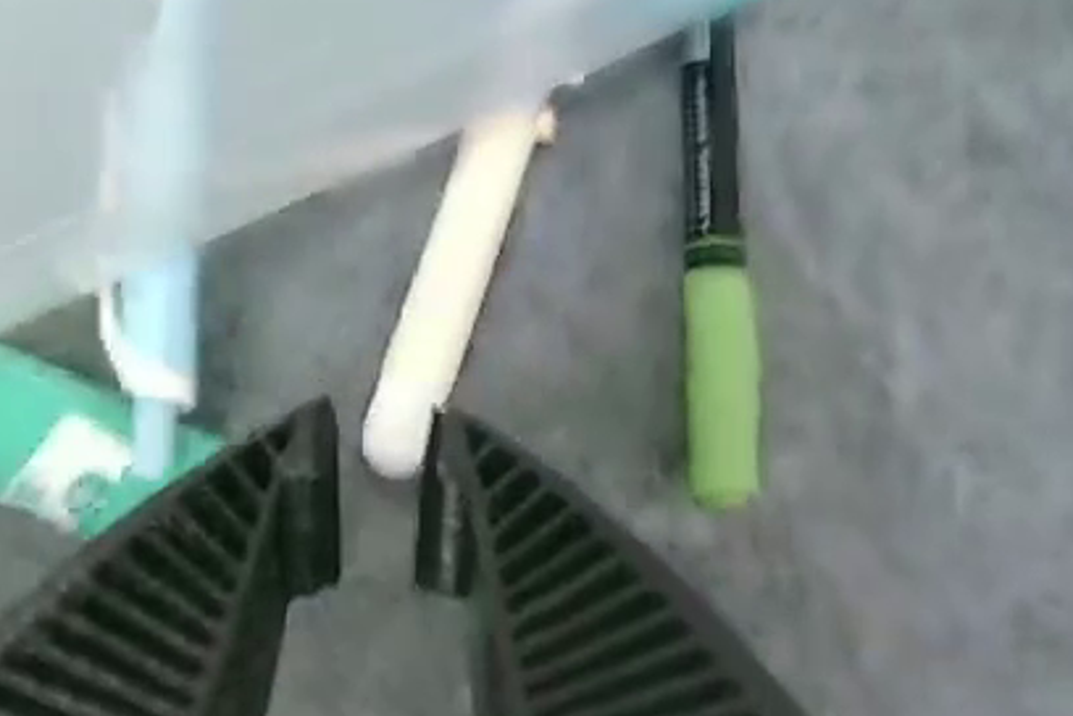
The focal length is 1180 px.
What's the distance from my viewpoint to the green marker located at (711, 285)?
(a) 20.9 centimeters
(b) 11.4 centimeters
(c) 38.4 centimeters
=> a
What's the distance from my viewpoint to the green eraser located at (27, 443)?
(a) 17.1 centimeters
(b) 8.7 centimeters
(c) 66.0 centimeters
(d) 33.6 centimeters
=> a
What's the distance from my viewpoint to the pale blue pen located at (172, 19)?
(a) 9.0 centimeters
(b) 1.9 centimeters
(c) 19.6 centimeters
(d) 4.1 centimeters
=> c
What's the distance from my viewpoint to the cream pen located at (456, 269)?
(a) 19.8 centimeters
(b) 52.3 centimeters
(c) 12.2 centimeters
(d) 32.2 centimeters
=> a
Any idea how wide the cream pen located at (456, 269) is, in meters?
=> 0.012 meters
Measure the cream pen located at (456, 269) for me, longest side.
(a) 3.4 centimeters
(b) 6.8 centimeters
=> b
